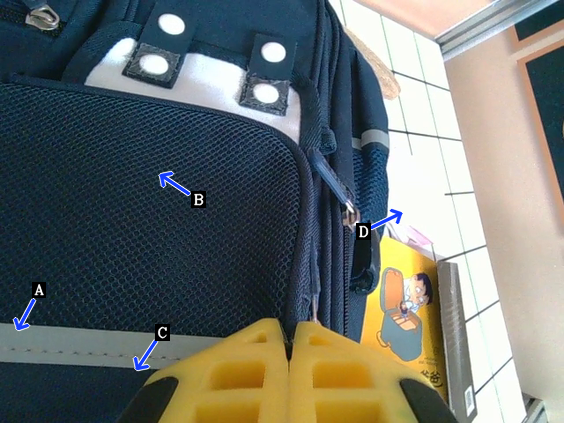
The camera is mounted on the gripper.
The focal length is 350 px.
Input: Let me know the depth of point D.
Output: 40 cm.
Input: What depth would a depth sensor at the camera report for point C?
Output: 11 cm.
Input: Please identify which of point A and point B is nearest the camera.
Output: Point A.
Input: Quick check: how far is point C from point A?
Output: 4 cm.
